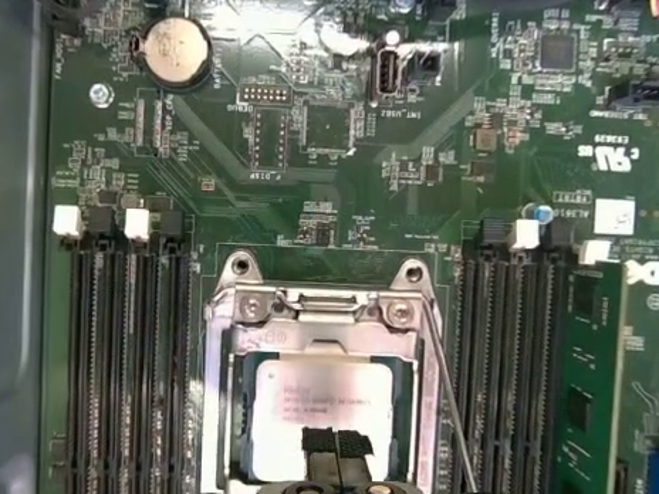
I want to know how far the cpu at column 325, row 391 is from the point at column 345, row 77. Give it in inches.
approximately 4.0in
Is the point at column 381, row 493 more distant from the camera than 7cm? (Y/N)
Y
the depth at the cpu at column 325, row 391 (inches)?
approximately 7.0in
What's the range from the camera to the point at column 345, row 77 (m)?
approximately 0.183m
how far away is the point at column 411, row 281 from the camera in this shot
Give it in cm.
approximately 18.6cm
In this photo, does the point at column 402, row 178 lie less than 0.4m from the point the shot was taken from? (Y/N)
Y
